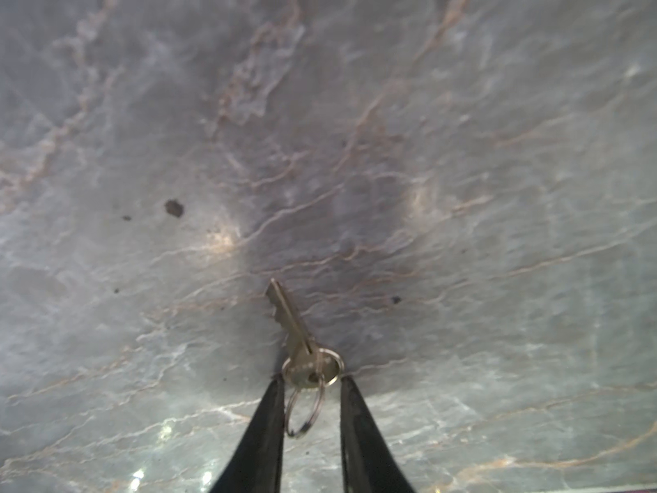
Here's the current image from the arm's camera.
Q1. the depth at the key located at (x=293, y=322)?
A1. 8.1 centimeters

Q2. depth from camera for the tabletop located at (x=169, y=127)
A2. 5.4 centimeters

Q3. Which object lies further away from the lens, the surface at (x=261, y=236) or the surface at (x=146, y=477)?
A3. the surface at (x=146, y=477)

Q4. What depth does the camera see the surface at (x=554, y=298) at?
A4. 7.9 centimeters

Q5. is the surface at (x=394, y=364) further away than 5 centimeters from cam
Return a boolean.
A5. true

